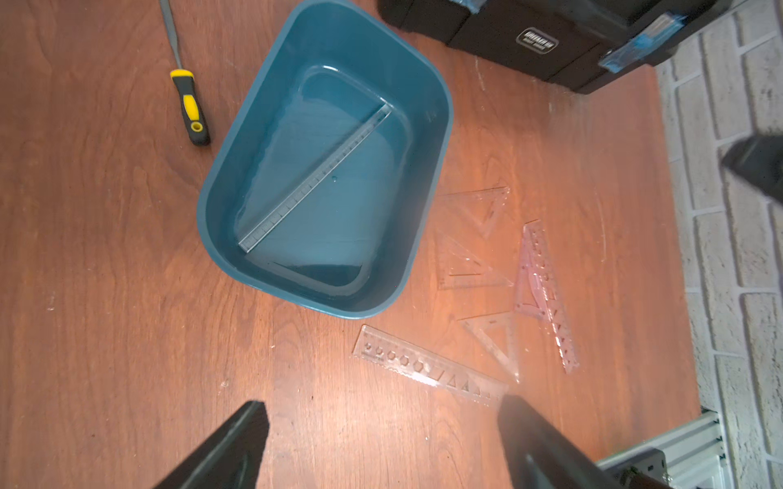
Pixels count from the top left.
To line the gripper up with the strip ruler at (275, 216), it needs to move 105 mm left.
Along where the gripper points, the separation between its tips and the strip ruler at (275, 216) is 182 mm.
